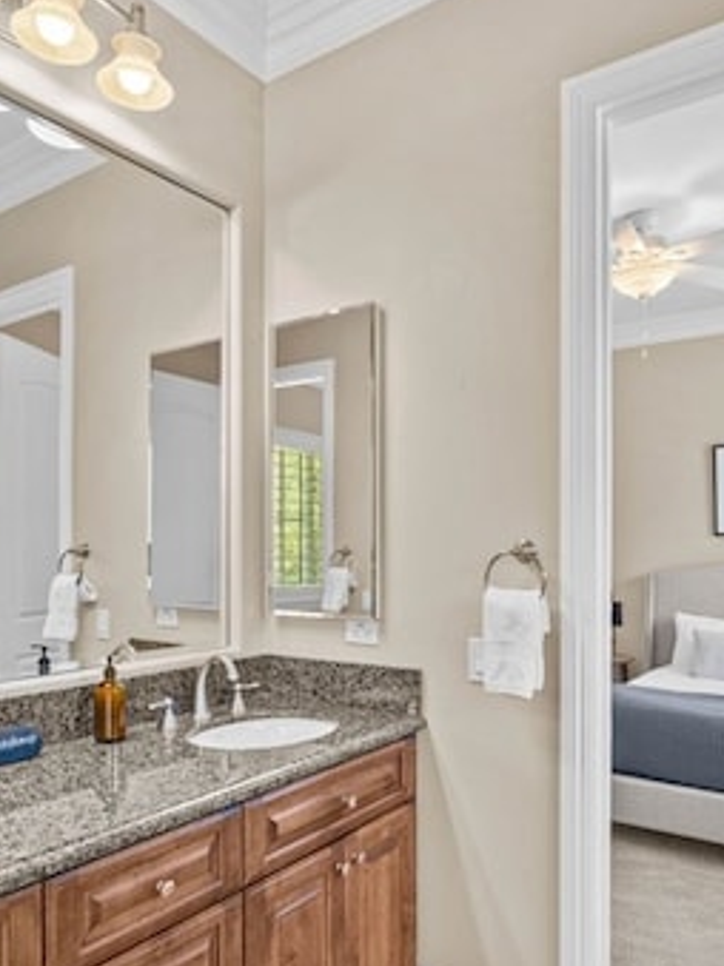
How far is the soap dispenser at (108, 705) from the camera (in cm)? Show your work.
Endpoints: (110, 656), (110, 744)
Real size ~ 21.3 cm
Apparent size = 744 - 656 = 88 px
Focal length ~ 770 px
Depth = focal length * real size / apparent size = 770 * 21.3 / 88 = 186.4 cm
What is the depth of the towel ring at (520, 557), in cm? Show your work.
Endpoints: (482, 577), (548, 577)
Real size ~ 16.4 cm
Apparent size = 548 - 482 = 66 px
Depth = focal length * real size / apparent size = 770 * 16.4 / 66 = 191.3 cm
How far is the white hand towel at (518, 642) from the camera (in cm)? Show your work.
Endpoints: (517, 587), (511, 696)
Real size ~ 26.4 cm
Apparent size = sqrt((517 - 511)**2 + (696 - 587)**2) = 109 px
Depth = focal length * real size / apparent size = 770 * 26.4 / 109 = 186.5 cm
